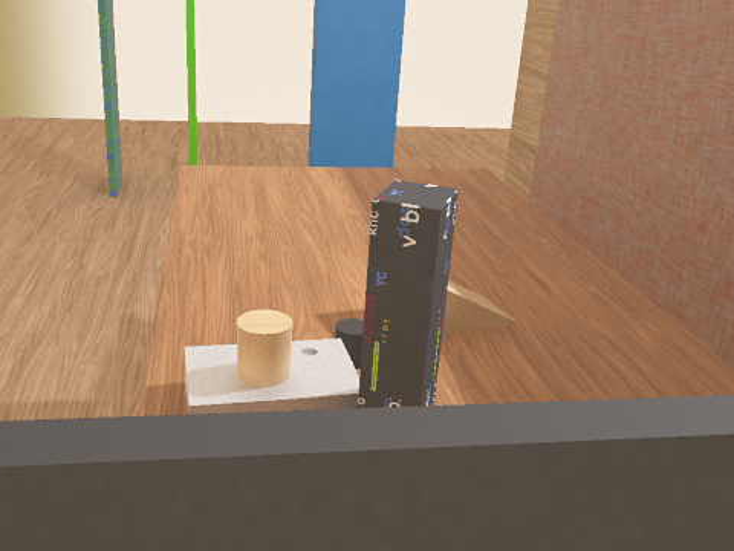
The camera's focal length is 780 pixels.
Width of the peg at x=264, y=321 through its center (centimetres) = 4.8
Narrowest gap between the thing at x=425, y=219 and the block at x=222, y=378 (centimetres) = 0.5
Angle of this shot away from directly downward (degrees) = 68
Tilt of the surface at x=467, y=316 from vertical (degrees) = 0
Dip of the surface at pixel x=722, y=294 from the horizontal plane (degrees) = 90
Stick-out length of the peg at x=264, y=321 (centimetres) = 5.1
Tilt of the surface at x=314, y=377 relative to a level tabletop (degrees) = 0
